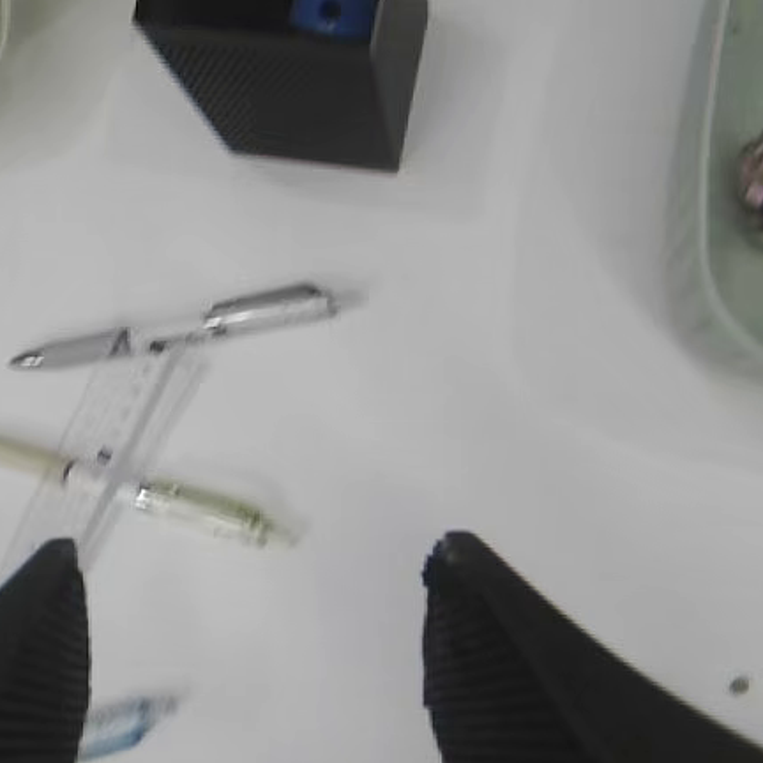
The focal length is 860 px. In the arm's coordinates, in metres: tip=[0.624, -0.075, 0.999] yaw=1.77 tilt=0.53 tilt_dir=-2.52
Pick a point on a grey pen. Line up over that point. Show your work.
Grey pen: at (301, 304)
Going straight down, the gripper lands at: (371, 474)
Gap right in the picture ~ -0.027 m
Gap up in the picture ~ 0.067 m
Picture right, in the arm's axes = (cos(yaw), sin(yaw)) = (cos(1.77), sin(1.77)) = (-0.198, 0.980)
Picture up, in the arm's axes = (-sin(yaw), cos(yaw)) = (-0.980, -0.198)
Move = gap right * picture right + gap up * picture up = -0.027 * (-0.198, 0.980) + 0.067 * (-0.980, -0.198) = (-0.060, -0.040) m
Goal = tip + move = (0.624, -0.075) + (-0.060, -0.040) = (0.564, -0.115) m
Length of the move = sqrt((-0.060)**2 + (-0.040)**2) = 0.072 m
Lined up before moving (within 0.02 m)? 0.072 >= 0.02, so no
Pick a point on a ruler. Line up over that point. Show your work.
Ruler: at (133, 401)
Going straight down, the gripper lands at: (371, 474)
Gap right in the picture ~ -0.098 m
Gap up in the picture ~ 0.029 m
Picture right, in the arm's axes = (cos(yaw), sin(yaw)) = (cos(1.77), sin(1.77)) = (-0.198, 0.980)
Picture up, in the arm's axes = (-sin(yaw), cos(yaw)) = (-0.980, -0.198)
Move = gap right * picture right + gap up * picture up = -0.098 * (-0.198, 0.980) + 0.029 * (-0.980, -0.198) = (-0.009, -0.102) m
Goal = tip + move = (0.624, -0.075) + (-0.009, -0.102) = (0.615, -0.177) m
Length of the move = sqrt((-0.009)**2 + (-0.102)**2) = 0.102 m
Lined up before moving (within 0.02 m)? 0.102 >= 0.02, so no
